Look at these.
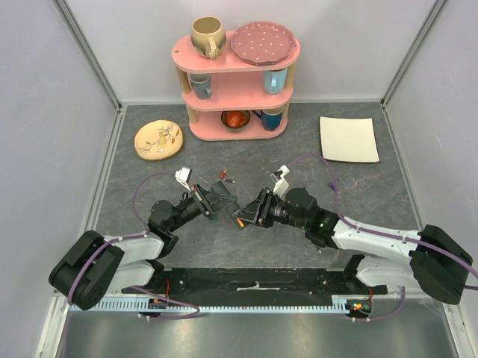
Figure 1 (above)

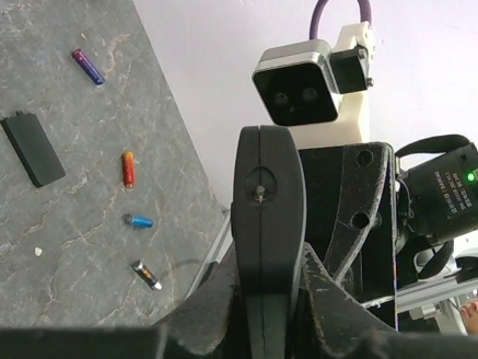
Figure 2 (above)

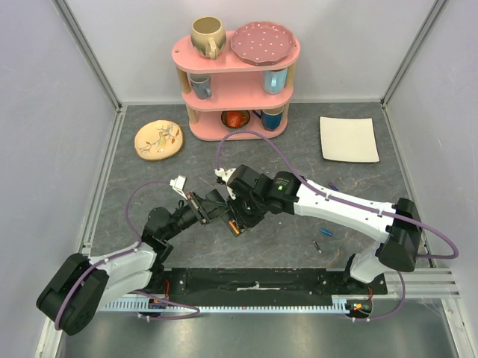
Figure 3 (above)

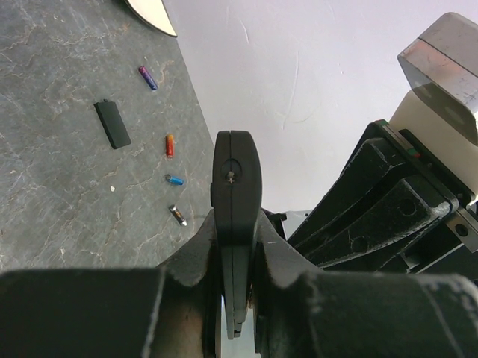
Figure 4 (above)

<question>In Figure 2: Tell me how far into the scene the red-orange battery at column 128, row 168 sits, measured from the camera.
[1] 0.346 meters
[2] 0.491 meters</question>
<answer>2</answer>
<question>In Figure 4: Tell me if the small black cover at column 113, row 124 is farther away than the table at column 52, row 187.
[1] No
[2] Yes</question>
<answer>2</answer>
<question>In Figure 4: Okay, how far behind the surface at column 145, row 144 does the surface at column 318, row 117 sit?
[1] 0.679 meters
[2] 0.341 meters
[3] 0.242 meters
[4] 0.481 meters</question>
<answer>2</answer>
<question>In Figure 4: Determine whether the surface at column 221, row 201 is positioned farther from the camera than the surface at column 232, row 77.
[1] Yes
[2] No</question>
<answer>2</answer>
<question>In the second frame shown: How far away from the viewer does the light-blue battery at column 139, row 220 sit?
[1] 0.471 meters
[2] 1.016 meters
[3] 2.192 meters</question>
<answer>1</answer>
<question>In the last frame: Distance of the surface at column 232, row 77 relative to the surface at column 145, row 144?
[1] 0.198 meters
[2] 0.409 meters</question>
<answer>2</answer>
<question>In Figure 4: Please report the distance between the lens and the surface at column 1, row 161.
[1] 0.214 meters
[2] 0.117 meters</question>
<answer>1</answer>
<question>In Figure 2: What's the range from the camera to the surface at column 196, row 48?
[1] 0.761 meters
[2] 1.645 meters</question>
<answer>1</answer>
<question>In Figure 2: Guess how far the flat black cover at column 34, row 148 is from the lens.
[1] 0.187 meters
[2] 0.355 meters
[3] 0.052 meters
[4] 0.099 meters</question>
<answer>2</answer>
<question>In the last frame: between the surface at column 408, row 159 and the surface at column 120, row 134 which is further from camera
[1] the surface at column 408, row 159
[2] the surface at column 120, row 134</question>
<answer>2</answer>
